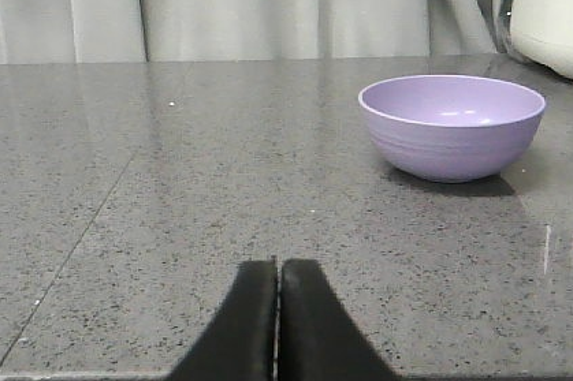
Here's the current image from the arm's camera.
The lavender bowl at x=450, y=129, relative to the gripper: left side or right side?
right
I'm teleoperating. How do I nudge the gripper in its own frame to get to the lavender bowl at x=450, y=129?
11.4 cm right, 8.3 cm down, 32.0 cm forward
